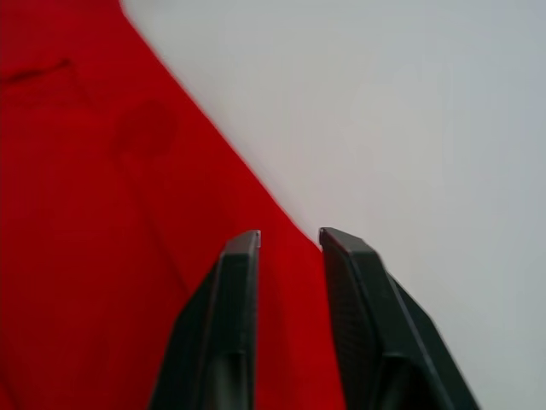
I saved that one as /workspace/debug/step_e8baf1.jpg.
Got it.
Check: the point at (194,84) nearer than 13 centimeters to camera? no
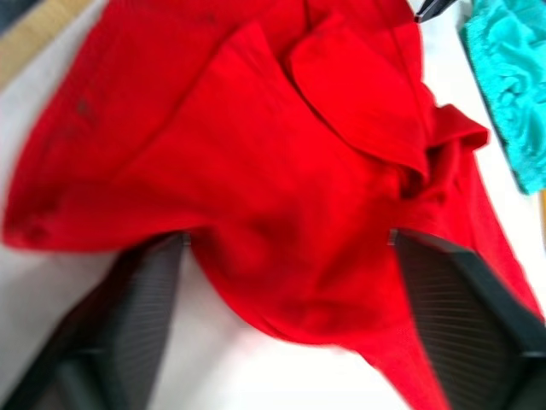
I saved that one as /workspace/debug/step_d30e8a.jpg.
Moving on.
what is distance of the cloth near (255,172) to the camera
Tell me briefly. I'd say 11.6 centimeters.
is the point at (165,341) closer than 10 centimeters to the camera yes
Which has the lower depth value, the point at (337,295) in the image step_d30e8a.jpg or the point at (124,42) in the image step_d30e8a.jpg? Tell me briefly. Should be the point at (124,42) in the image step_d30e8a.jpg.
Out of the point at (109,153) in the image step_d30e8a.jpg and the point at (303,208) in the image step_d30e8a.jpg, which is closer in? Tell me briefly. The point at (109,153) in the image step_d30e8a.jpg, I think.
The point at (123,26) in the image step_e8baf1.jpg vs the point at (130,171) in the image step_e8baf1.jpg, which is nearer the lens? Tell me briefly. Pretty sure it's the point at (130,171) in the image step_e8baf1.jpg.
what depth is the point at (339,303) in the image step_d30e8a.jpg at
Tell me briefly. Maybe 12.7 centimeters.
